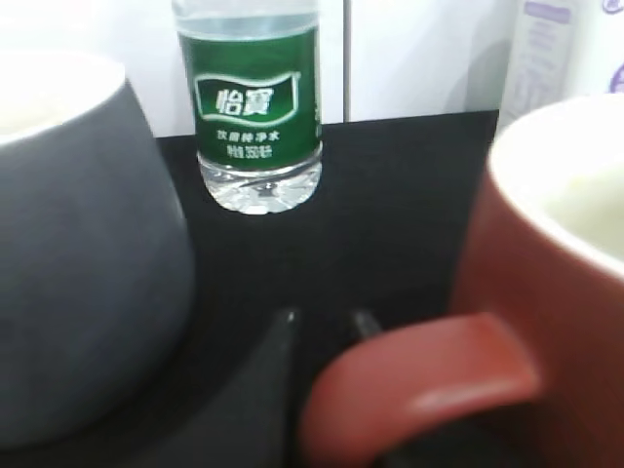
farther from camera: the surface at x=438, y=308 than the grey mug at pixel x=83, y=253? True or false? true
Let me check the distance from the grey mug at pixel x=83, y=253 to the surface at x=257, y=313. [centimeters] Close to 7.1 centimeters.
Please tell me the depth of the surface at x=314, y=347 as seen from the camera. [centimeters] I'd say 15.6 centimeters.
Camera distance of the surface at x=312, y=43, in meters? It's 0.196 meters away.
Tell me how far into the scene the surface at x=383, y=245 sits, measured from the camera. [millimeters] It's roughly 201 millimeters from the lens.
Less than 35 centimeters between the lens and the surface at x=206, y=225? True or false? true
